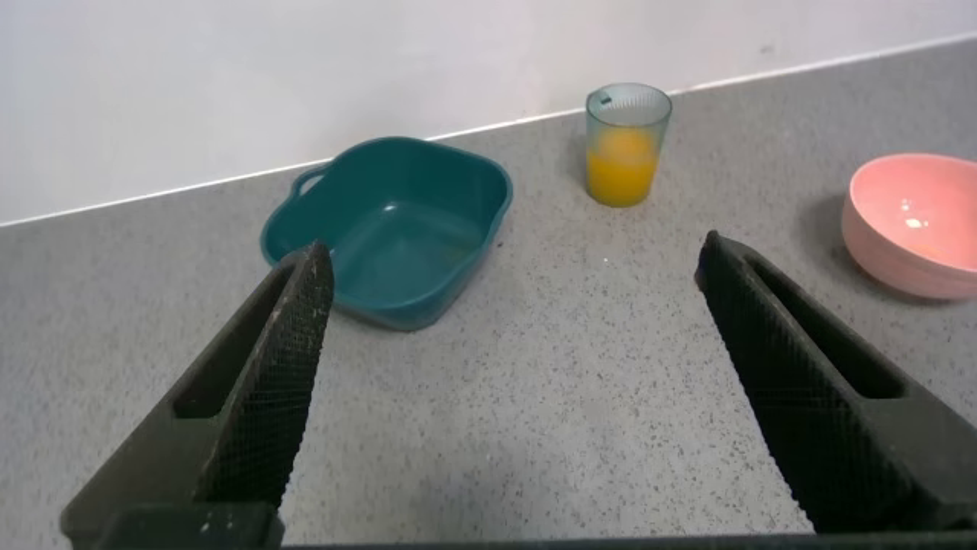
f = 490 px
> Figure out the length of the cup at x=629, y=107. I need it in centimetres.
13.0 cm
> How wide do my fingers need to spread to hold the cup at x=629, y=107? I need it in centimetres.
7.2 cm
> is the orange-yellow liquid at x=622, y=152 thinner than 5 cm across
No
